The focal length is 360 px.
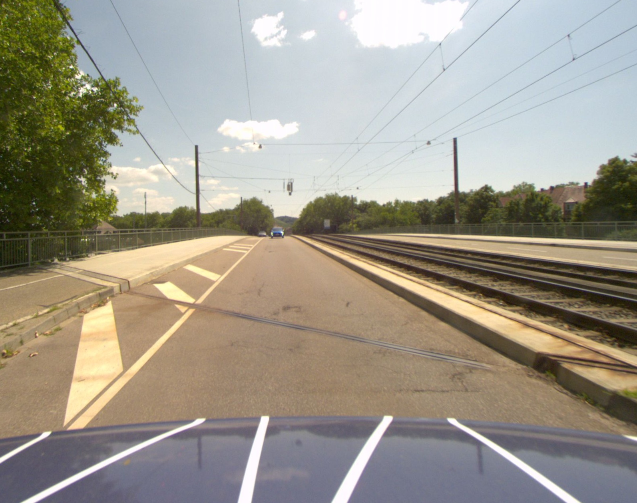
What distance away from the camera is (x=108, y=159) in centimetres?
1369

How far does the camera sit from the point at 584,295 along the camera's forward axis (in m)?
7.36

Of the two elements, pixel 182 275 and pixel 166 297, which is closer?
pixel 166 297

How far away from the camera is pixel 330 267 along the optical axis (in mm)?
13175

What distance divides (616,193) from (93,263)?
79.8m

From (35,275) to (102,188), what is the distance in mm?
4554

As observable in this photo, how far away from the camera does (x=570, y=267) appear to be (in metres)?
11.8

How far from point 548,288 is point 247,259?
12834 millimetres

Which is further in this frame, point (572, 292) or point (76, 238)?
point (76, 238)

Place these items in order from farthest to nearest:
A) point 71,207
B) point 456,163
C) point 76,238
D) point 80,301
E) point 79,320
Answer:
point 456,163 → point 76,238 → point 71,207 → point 80,301 → point 79,320

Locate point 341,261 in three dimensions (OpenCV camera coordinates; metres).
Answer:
(0.76, 0.39, 14.94)

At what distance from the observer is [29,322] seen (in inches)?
215

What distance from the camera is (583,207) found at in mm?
71900

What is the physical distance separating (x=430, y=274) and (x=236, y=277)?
5.91m

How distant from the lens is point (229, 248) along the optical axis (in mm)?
26874

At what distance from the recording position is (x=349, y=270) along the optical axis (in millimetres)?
12338

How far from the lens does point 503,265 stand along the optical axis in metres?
12.3

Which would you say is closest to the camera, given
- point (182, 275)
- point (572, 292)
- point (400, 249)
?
point (572, 292)

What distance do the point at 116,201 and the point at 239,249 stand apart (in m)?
11.9

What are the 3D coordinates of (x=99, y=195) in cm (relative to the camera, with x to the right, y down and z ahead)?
(-880, -223, 1332)

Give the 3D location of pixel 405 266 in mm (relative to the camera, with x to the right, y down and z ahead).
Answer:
(2538, 450, 11722)

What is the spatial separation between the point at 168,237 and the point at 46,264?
13728 millimetres

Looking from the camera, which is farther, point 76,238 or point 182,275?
point 76,238
